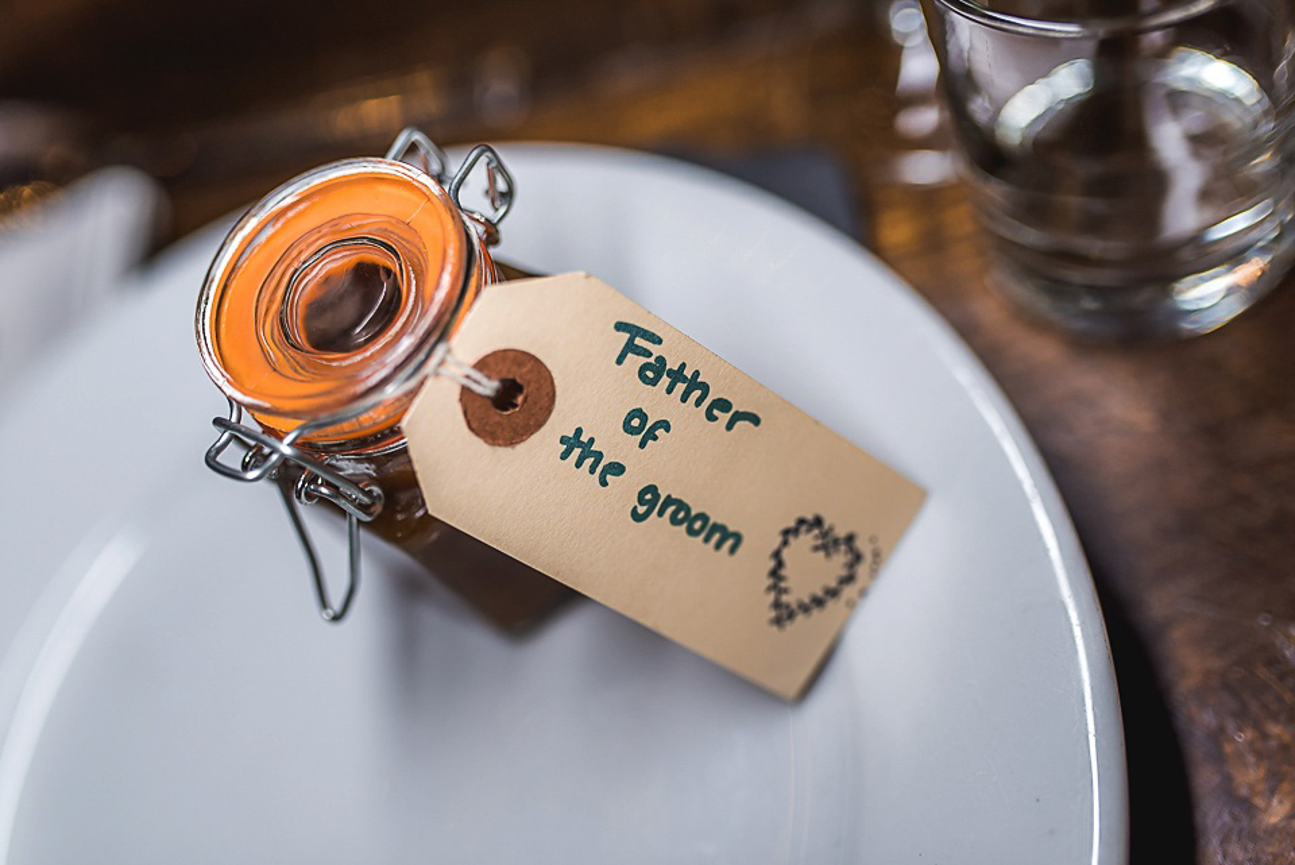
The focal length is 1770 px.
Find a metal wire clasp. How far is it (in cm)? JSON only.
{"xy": [301, 491], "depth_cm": 30.1}
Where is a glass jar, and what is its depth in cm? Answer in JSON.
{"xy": [358, 352], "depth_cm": 28.4}
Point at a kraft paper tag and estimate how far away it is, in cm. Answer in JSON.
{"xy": [654, 477], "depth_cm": 28.8}
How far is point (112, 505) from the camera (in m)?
0.372
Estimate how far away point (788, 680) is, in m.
0.315
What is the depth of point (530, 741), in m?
0.322
